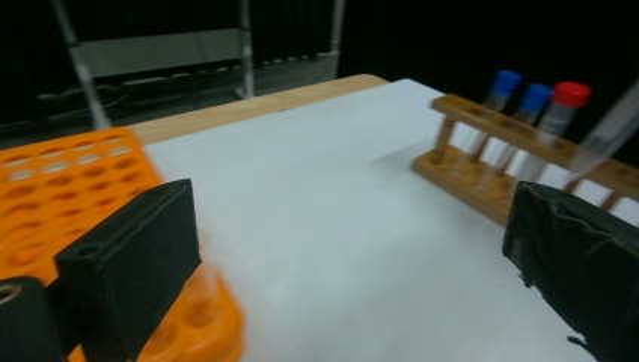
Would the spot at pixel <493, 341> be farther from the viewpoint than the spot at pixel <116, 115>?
no
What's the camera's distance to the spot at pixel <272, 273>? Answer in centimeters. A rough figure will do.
The depth is 25 cm.
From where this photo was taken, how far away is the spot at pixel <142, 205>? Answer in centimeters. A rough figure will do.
7 cm or so.
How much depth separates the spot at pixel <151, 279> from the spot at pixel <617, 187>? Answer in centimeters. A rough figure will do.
Something like 16 cm.
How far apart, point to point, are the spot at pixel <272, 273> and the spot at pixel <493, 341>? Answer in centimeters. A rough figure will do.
Close to 16 cm.
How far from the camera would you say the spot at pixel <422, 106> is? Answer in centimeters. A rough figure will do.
That's 51 cm.
